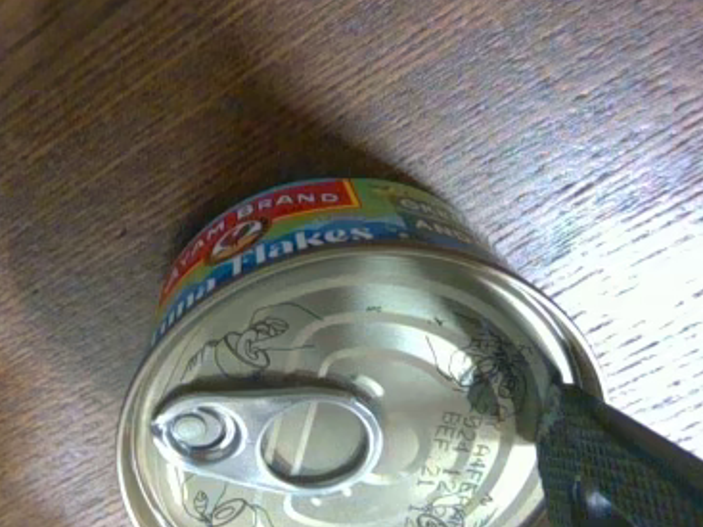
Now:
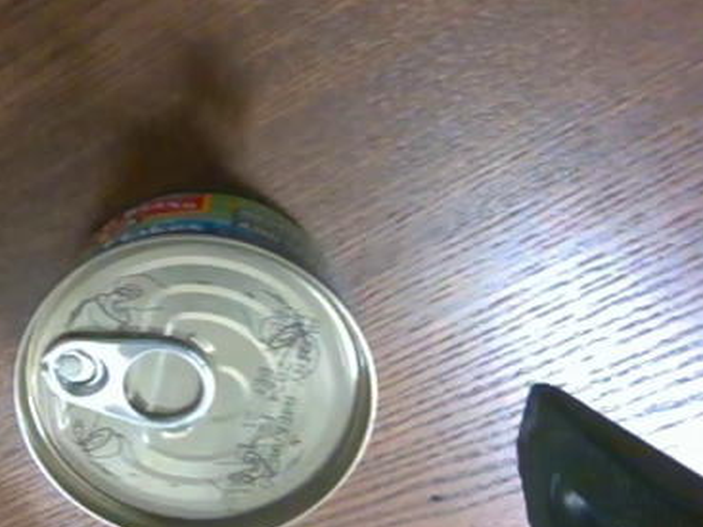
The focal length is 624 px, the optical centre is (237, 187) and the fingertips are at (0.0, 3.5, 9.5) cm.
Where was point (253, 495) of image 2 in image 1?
out of view
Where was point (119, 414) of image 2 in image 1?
[254, 482]
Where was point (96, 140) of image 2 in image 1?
[176, 116]
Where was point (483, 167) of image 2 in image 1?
[696, 114]
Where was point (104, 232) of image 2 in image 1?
[213, 242]
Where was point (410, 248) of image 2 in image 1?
[591, 228]
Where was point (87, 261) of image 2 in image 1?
[214, 293]
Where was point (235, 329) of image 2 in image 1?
[414, 366]
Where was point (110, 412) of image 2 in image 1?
[242, 481]
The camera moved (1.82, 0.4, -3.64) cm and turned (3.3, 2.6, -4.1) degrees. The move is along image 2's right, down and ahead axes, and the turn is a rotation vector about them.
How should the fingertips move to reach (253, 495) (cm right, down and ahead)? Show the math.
Match in image 1: out of view, so can't triangulate
Depth by eye: about 14.1 cm
Right of the camera = (x - centre x) * depth / focal length = (253 - 237) * 14.1 / 624 = 0.4 cm
Down from the camera = (y - centre y) * depth / focal length = (495 - 187) * 14.1 / 624 = 7.0 cm
From the fingertips = (right, down, depth) - fingertips = (0.4, 7.0, 14.1) - (0.0, 3.5, 9.5) = (0.4, 3.5, 4.6) cm
Between the fingers? no
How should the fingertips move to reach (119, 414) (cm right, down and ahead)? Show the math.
Match in image 1: (254, 482)
Lens distortion: small
Without the rotation = (254, 482) rotated by (-3.3, -2.6, 4.1) degrees = (203, 527)
Shift in y = 527 - 414 = 113 px
Pixels from centre = 527 - 187 = 340 px
Depth = (focal length * move down - pixels from centre * move ahead) / shift = (624 * 0.4 - 340 * (-3.64)) / 113 = (249.6 - (-1237.6)) / 113 = 1487.2 / 113 = 13.2 cm
Right of the camera = (x - centre x) * depth / focal length = (119 - 237) * 13.2 / 624 = -2.5 cm
Down from the camera = (y - centre y) * depth / focal length = (414 - 187) * 13.2 / 624 = 4.8 cm
From the fingertips = (right, down, depth) - fingertips = (-2.5, 4.8, 13.2) - (0.0, 3.5, 9.5) = (-2.5, 1.3, 3.7) cm
Between the fingers? no
